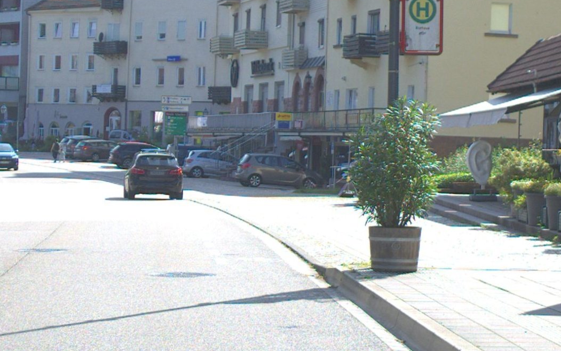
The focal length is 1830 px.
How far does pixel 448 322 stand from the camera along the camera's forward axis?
14684 millimetres

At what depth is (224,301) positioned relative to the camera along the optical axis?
60.7 ft

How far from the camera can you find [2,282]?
68.6 ft

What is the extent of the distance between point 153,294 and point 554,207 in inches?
614

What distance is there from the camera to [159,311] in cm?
1740

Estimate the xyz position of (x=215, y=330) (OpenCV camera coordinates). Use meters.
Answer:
(-0.55, 1.29, 15.38)

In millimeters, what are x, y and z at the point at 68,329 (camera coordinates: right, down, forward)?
(-1800, 1299, 15498)

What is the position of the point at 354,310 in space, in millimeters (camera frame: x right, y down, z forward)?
(703, 1282, 17476)

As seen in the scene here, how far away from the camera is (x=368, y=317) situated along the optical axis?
16911 mm

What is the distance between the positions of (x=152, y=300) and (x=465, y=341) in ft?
19.4

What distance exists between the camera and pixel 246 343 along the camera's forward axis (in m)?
14.4

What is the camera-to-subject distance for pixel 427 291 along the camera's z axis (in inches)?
701

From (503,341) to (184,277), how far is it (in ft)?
29.4

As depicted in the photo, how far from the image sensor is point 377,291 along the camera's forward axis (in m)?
18.6

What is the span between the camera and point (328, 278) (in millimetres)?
21927
